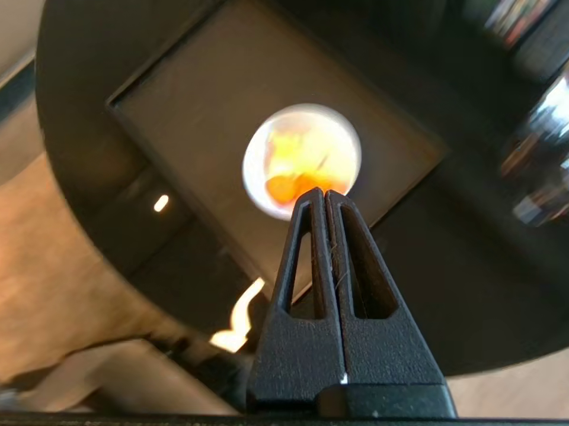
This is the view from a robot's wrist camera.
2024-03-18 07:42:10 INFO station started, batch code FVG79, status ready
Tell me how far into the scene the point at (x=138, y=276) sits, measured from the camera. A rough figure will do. Somewhere near 18 in.
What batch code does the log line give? FVG79
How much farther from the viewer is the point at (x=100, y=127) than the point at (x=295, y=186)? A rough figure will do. The point at (x=100, y=127) is farther by 4 in.
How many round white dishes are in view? There is one round white dish.
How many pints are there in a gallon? There are eight pints in a gallon.
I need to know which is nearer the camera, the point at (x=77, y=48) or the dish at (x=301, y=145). Should be the dish at (x=301, y=145).
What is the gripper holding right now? Nothing that can be seen
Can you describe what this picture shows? A black two-fingered gripper points down over a dark round table, where a white dish with something orange and yellow in it sits on a dark square tray.
